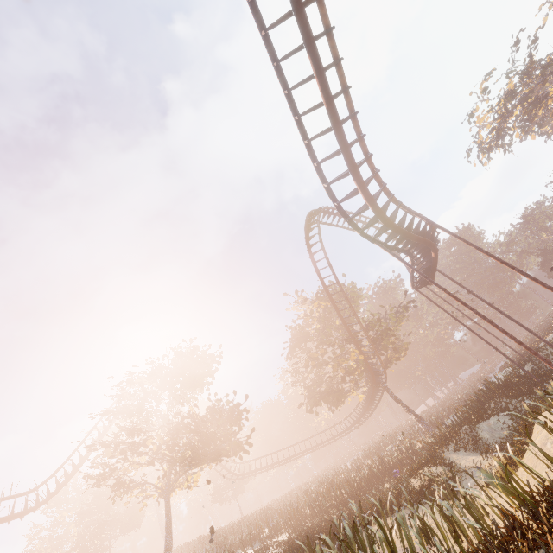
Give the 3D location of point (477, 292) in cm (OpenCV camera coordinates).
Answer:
(5181, 412, 7131)

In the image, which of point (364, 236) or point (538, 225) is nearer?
point (364, 236)

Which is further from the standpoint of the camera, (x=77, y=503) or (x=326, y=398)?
(x=77, y=503)

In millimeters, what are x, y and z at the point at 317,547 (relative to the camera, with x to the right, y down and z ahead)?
(916, 6047, 6172)

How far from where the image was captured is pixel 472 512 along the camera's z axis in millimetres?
6340

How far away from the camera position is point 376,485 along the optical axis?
19172mm

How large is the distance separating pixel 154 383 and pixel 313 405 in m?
16.7

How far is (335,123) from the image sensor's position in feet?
33.3

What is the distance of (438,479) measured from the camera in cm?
1235

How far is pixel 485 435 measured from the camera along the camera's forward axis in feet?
47.2

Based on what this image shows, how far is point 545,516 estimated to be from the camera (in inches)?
184

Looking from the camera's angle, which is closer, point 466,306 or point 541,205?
point 466,306

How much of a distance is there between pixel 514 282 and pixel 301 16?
85831mm

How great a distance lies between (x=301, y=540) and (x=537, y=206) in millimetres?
88065

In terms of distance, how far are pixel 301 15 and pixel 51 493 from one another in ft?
124

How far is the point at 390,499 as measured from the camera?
1266cm

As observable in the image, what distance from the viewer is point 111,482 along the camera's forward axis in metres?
40.9

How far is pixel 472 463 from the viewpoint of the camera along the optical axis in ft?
42.4

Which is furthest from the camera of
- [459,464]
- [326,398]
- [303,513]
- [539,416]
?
[326,398]

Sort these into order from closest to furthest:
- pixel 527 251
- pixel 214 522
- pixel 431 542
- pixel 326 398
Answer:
pixel 431 542
pixel 326 398
pixel 527 251
pixel 214 522

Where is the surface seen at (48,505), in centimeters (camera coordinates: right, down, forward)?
(-3796, 3810, 4609)

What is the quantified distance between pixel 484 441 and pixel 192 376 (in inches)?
782

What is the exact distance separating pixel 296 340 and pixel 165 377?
15739 millimetres
